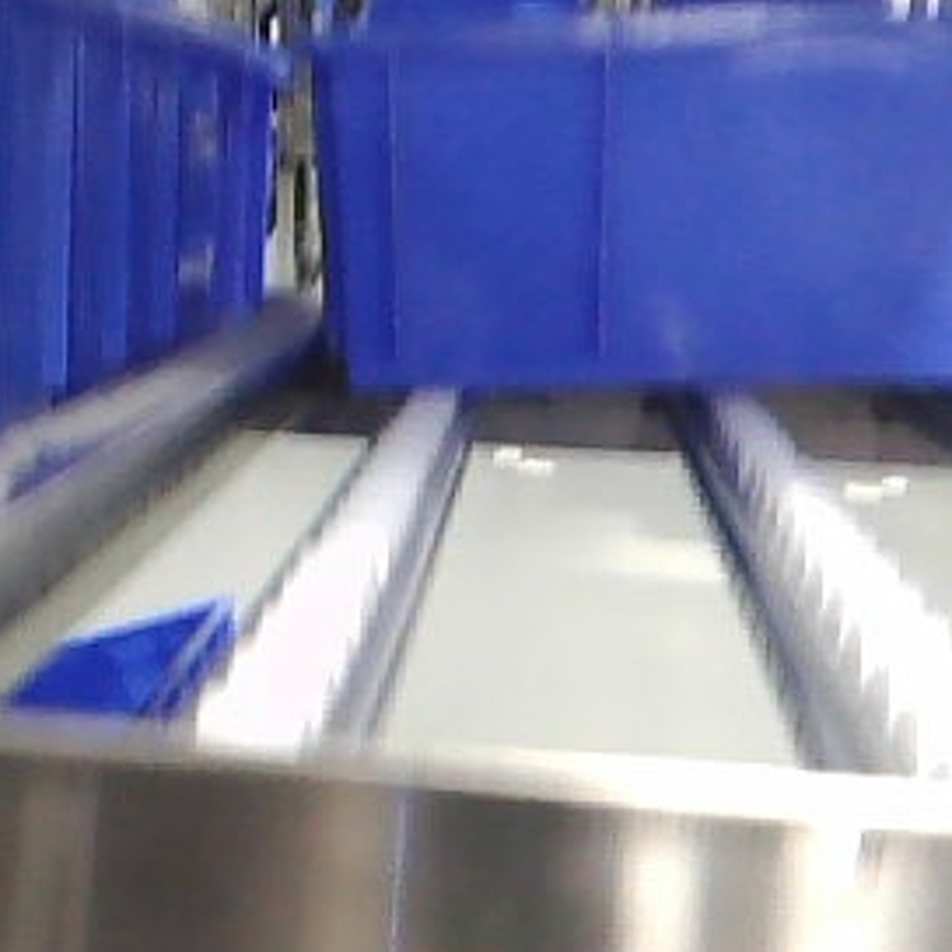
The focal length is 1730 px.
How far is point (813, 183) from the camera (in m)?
0.774
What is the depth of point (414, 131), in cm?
79.5
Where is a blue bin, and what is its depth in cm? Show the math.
Pixel: (747, 194)
Edges: (834, 13), (840, 380)
Size in pixels = √((840 − 834)² + (380 − 13)²) = 367 px
Actual size ≈ 15.9 cm
Depth = focal length × actual size ÷ size in pixels = 1730 × 15.9 ÷ 367 = 75.0 cm
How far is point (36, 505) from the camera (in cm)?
47.9
